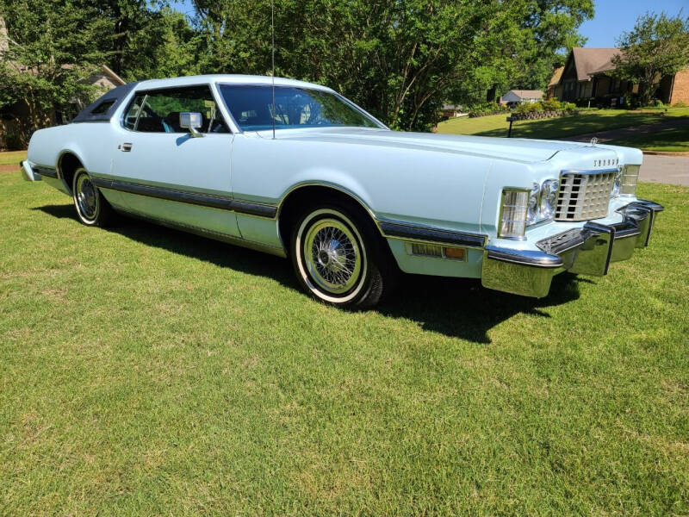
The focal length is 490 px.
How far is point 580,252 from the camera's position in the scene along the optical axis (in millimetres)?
2773

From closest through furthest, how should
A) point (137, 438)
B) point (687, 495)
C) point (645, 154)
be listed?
point (687, 495) < point (137, 438) < point (645, 154)

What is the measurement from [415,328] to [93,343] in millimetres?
1975

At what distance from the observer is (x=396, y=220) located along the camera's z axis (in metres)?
2.93

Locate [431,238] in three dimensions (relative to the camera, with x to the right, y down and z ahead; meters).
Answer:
(0.50, -0.12, 2.80)

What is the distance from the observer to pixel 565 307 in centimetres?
349

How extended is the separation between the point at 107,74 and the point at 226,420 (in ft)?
93.6

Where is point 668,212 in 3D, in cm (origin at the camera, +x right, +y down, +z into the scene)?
(420, -60, 632)

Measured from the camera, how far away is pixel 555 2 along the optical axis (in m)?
42.6

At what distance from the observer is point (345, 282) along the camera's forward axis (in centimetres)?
342

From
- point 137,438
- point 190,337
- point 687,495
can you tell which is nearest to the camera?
point 687,495

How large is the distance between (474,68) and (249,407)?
12.1 m

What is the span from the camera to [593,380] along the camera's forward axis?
2535 mm

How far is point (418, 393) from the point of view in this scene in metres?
2.43

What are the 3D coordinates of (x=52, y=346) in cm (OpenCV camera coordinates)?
(-173, 52, 289)

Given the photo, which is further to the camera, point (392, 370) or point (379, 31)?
point (379, 31)

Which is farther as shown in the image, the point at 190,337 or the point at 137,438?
the point at 190,337

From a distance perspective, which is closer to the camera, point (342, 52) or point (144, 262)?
point (144, 262)

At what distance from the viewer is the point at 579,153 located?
2990 mm

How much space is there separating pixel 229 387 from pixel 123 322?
115cm

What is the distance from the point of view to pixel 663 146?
53.3 ft

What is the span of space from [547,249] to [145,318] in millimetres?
2553

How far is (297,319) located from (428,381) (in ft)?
3.51
